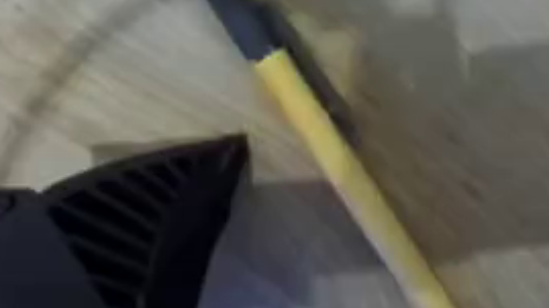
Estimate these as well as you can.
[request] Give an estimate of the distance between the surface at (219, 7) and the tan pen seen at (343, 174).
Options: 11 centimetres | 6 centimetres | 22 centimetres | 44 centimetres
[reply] 6 centimetres
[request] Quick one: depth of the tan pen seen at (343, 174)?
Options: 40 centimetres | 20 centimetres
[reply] 20 centimetres
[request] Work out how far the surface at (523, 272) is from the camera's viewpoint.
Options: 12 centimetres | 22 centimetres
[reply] 22 centimetres
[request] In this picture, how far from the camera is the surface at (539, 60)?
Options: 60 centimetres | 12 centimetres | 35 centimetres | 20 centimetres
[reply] 20 centimetres
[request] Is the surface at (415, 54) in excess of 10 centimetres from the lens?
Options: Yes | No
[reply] Yes
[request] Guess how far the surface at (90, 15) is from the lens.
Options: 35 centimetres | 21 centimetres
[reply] 21 centimetres
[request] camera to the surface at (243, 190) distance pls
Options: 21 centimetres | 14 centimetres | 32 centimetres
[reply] 21 centimetres
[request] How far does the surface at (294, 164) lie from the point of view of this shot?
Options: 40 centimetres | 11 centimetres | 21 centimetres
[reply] 21 centimetres
